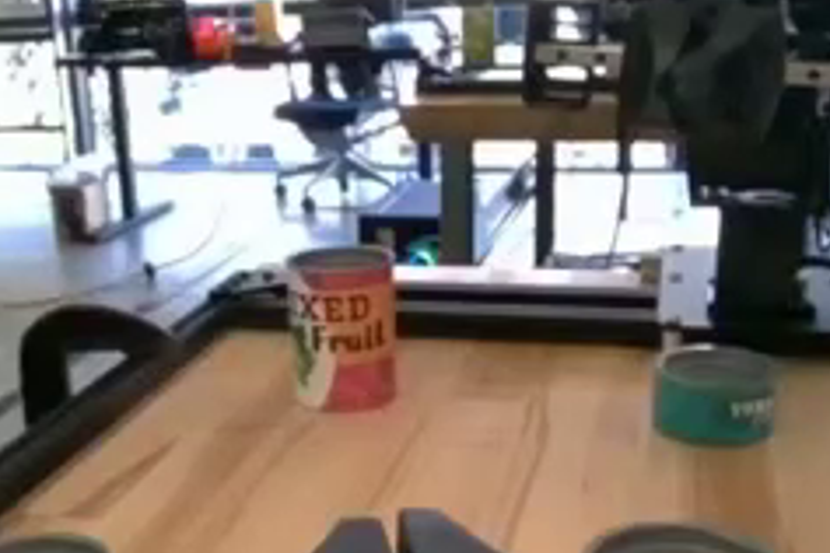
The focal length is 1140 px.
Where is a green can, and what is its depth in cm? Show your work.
Position in the image: (716, 383)
Edges: (656, 397), (772, 397)
Apparent span = 772 - 656 = 116 px
Physical span: about 5.7 cm
Distance = focal length * physical span / apparent span = 1140 * 5.7 / 116 = 56.0 cm
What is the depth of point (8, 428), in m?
2.905
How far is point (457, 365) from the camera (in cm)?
73.1
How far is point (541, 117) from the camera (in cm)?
191.4
